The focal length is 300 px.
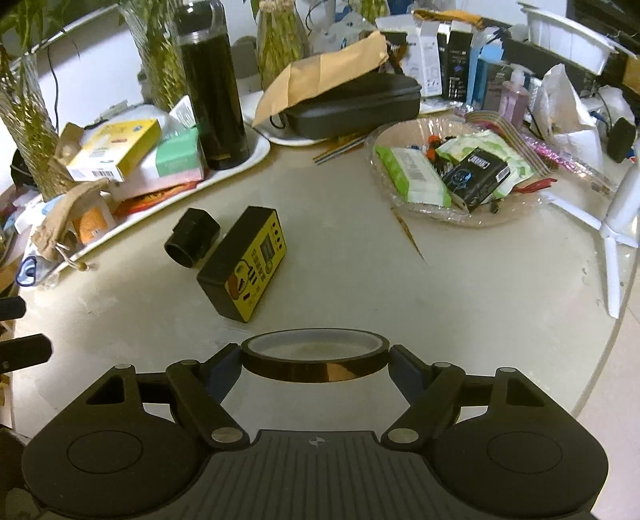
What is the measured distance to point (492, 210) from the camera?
0.932 feet

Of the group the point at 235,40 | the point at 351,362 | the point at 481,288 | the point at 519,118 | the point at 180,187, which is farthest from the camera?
the point at 235,40

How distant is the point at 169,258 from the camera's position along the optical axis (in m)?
0.295

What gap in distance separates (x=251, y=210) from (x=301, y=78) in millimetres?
228

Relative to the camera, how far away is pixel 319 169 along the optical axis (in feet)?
1.224

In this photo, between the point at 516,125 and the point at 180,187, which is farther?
the point at 516,125

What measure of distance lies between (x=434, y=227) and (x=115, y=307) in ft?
1.130

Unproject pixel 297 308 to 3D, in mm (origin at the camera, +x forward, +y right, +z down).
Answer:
(249, -16, 25)

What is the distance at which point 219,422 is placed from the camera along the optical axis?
0.199 ft

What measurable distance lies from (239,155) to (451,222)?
28.6cm

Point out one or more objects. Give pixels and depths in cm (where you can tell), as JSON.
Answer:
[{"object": "black bottle", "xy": [214, 88], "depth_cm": 29.7}, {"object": "counter", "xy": [480, 288], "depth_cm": 24.7}, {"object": "tape roll", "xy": [315, 358]}]

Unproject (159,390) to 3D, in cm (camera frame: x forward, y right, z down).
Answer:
(7.9, -4.9, 3.5)

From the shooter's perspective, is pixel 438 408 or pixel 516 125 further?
pixel 516 125

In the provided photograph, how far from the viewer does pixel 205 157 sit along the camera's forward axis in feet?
1.228

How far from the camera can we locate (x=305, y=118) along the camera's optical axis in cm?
35.1

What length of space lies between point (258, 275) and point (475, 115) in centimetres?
40.9

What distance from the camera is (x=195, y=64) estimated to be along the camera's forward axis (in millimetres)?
265

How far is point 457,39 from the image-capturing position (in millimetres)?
379
